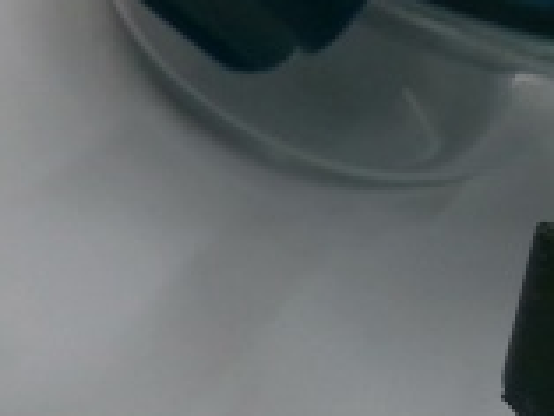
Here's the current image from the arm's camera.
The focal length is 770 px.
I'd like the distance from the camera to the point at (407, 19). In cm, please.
Its depth is about 13.3 cm.
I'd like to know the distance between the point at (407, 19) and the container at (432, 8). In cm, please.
0.4 cm
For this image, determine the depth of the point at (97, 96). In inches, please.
Maybe 6.9 in.
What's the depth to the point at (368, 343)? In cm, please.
16.5 cm, roughly.
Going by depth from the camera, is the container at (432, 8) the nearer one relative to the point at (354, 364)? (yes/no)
yes
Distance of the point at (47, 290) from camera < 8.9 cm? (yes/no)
no
